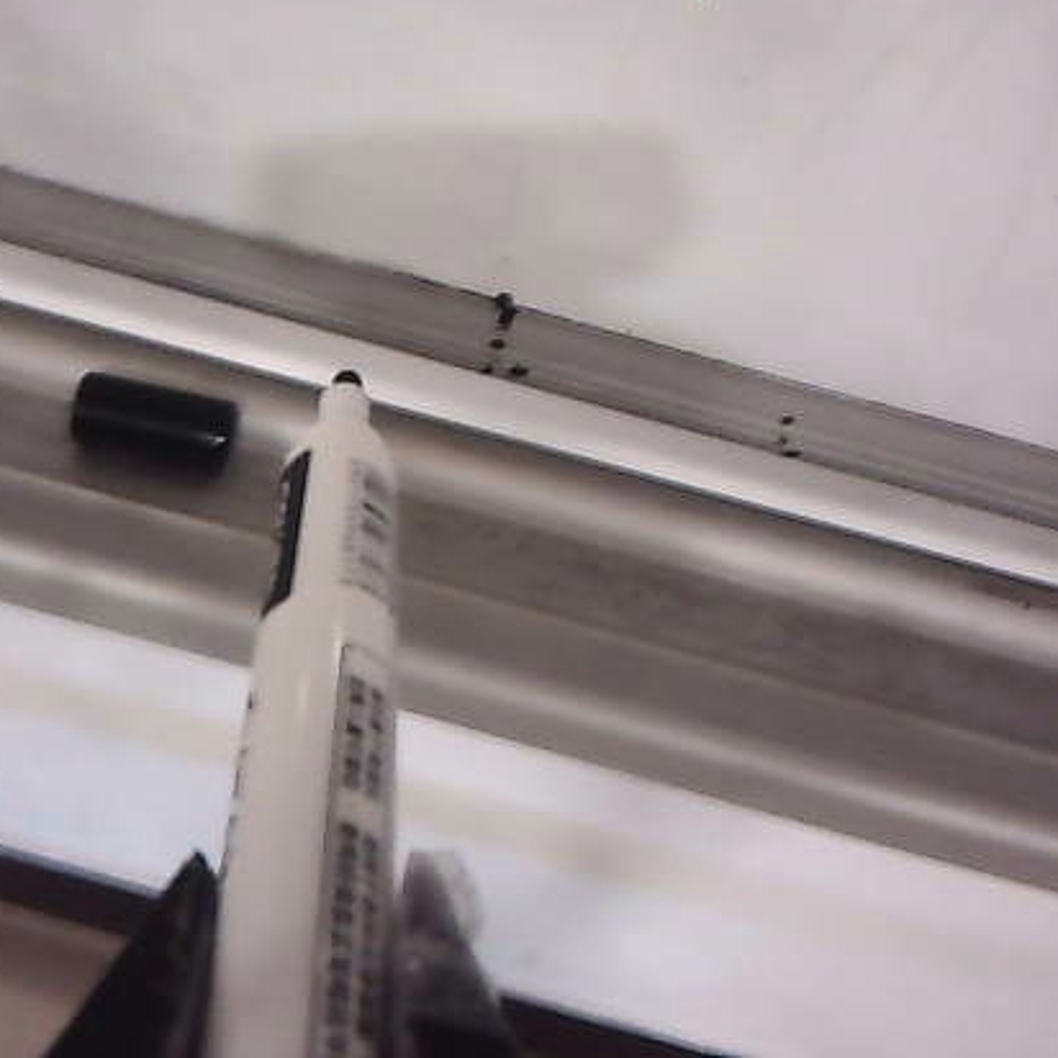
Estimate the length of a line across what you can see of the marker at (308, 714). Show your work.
True size ~ 1.4 cm
Edge pixels: (248, 713), (395, 716)
Size in the image = sqrt((395 - 248)**2 + (716 - 713)**2) = 147 px
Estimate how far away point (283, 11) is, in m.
0.208
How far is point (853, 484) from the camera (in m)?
0.248
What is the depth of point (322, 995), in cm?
8.1
